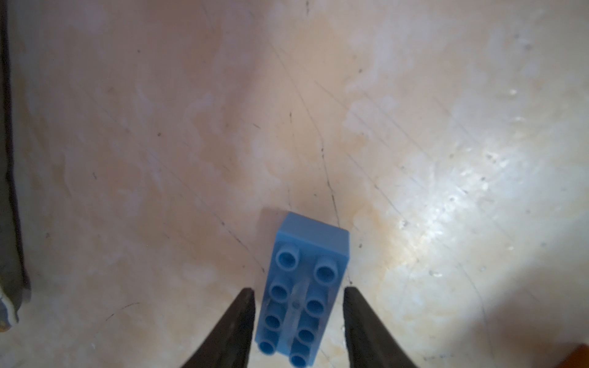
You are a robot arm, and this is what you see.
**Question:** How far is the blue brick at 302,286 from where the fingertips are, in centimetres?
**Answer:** 1.1

